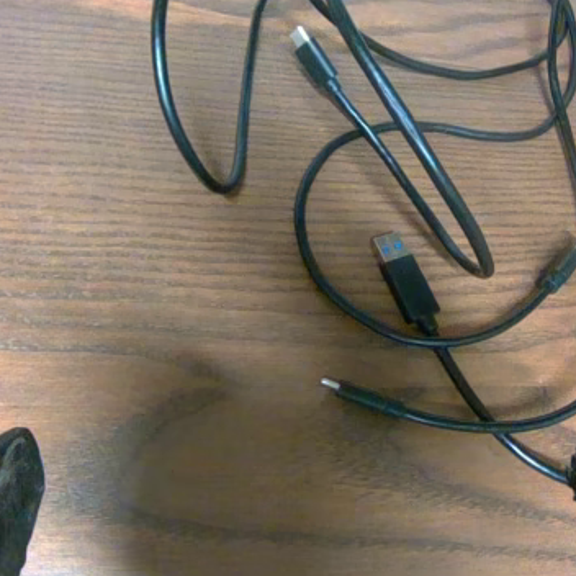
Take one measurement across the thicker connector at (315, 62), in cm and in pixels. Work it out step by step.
True size ≈ 3.1 cm
Endpoints: (293, 31), (333, 87)
Apparent size = √((333 − 293)² + (87 − 31)²) = 69 px
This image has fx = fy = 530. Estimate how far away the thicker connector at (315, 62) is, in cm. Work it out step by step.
Distance from the camera = focal length × true size / apparent size = 530 × 3.1 / 69 = 23.8 cm
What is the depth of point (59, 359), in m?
0.186
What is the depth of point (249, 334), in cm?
20.4
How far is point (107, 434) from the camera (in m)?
0.179
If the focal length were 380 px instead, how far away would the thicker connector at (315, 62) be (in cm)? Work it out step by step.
Distance from the camera = focal length × true size / apparent size = 380 × 3.1 / 69 = 17.1 cm
